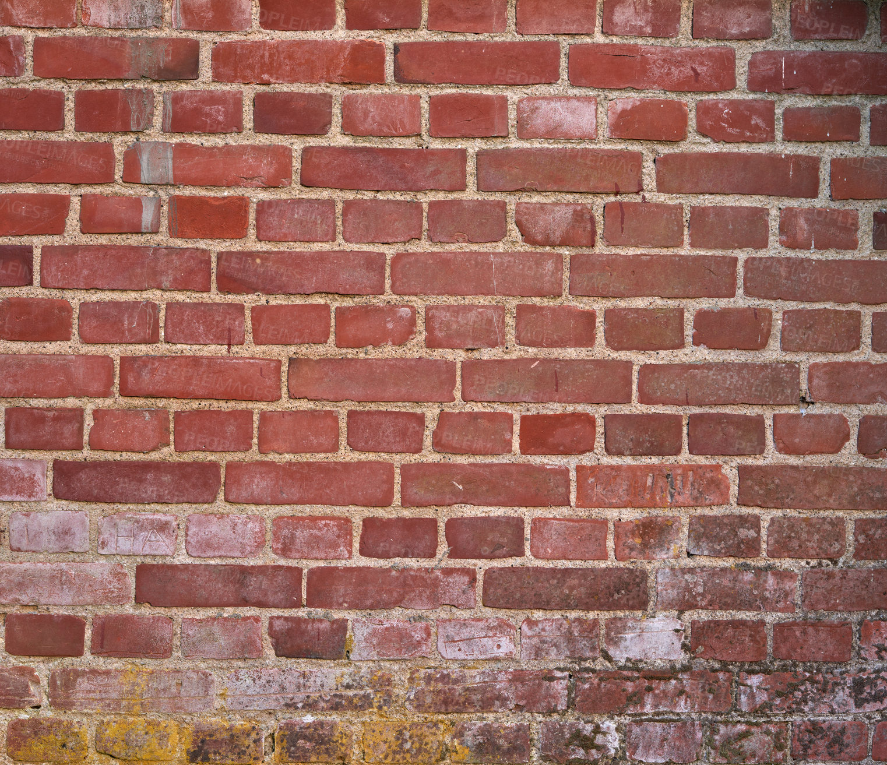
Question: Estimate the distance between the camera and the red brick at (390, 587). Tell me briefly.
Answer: Looks like 1.34m.

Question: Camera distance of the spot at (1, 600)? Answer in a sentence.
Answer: It's roughly 1.33m from the lens.

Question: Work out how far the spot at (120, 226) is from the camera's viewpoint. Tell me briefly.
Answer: Roughly 1.34m from the viewpoint.

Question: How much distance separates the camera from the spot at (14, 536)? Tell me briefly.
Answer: Close to 1.33m.

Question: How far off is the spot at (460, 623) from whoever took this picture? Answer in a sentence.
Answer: I'd estimate 1.34m.

